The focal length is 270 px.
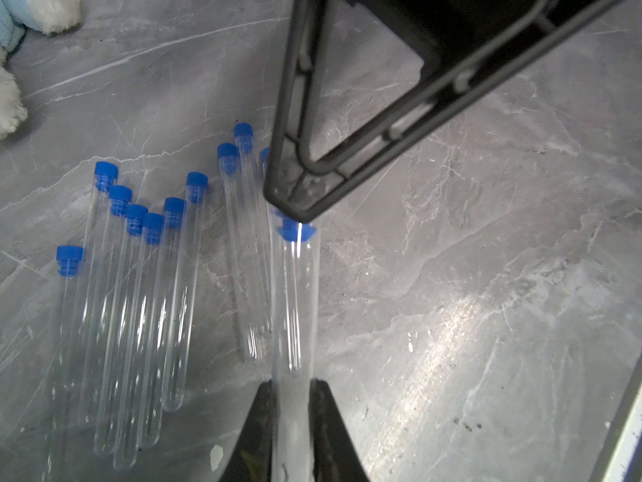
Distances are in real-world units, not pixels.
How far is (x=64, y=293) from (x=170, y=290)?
82 millimetres

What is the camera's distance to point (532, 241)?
211 mm

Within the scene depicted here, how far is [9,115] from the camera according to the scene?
0.189m

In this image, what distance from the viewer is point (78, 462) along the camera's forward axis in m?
0.165

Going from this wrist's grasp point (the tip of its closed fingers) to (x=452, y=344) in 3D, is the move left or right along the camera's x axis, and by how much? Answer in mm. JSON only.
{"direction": "right", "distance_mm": 96}

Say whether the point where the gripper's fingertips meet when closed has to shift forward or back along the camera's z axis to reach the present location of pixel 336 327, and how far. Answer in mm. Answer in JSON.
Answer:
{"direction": "forward", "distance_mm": 96}

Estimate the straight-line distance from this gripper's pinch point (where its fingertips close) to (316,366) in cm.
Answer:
9.5

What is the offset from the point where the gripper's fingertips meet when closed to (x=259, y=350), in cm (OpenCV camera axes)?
(-3.7, 2.1, 9.1)

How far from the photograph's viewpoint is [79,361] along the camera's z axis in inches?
7.06

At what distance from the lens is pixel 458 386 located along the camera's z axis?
18.5 cm

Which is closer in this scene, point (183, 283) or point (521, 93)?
point (183, 283)

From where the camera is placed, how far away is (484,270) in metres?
0.205

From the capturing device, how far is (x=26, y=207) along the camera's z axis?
20.7 centimetres

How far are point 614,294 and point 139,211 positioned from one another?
0.350 m

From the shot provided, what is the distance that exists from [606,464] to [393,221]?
18.9 centimetres

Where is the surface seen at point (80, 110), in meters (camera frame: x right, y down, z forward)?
(-0.222, -0.113, 0.232)

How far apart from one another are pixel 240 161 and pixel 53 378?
20.0 cm

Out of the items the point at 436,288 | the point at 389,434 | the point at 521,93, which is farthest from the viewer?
the point at 521,93

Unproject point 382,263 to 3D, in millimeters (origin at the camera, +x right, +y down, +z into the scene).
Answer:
(45, 16, 204)

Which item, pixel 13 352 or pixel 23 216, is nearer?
pixel 13 352

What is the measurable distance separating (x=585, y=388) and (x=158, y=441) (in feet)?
0.923

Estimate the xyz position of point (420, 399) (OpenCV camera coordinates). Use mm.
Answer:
(65, 98, 182)

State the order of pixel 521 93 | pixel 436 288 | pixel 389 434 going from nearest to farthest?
1. pixel 389 434
2. pixel 436 288
3. pixel 521 93

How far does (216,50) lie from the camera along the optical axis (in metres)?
0.252

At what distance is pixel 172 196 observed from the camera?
0.213 meters

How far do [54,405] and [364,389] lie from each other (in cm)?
21.3
